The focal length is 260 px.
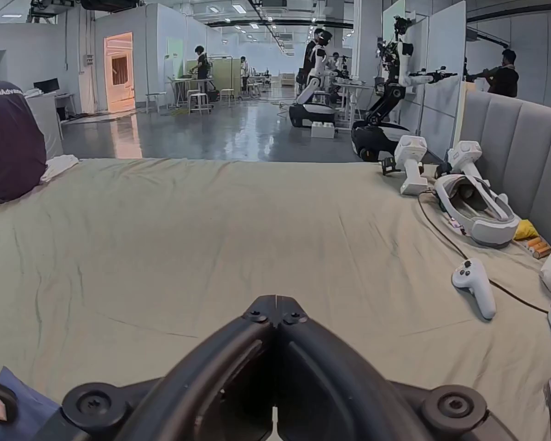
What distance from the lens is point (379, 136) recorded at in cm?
232.9

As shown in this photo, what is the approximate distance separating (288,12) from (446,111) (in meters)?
5.944

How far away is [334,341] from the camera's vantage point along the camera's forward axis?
0.078m

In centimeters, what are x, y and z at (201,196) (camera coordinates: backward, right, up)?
(-73.0, -21.3, 6.6)

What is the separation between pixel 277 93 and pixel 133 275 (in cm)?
655.8

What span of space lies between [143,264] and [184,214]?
200 mm

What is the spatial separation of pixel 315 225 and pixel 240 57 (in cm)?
687.6

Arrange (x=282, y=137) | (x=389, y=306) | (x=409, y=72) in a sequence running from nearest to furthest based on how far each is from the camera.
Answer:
(x=389, y=306) < (x=409, y=72) < (x=282, y=137)

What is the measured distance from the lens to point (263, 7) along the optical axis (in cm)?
560.9

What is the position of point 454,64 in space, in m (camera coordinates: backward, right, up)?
(-1.901, 1.827, 1.513)

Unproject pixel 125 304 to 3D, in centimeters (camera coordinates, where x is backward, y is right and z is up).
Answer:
(-38.2, -24.8, -14.6)

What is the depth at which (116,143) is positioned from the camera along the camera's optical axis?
348.7 centimetres

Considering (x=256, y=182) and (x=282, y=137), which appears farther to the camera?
(x=282, y=137)

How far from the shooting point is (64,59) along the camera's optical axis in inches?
181.03

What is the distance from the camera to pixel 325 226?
0.609 meters

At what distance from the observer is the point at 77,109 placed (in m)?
5.338

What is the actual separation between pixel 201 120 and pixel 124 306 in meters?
4.737

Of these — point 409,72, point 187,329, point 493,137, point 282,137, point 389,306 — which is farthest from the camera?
point 282,137

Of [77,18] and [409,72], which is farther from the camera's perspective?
[77,18]

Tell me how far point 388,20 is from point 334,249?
436.0 cm

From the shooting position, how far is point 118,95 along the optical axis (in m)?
6.017

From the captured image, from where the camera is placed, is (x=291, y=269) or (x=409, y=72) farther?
(x=409, y=72)

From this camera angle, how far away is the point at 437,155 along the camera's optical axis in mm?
2525
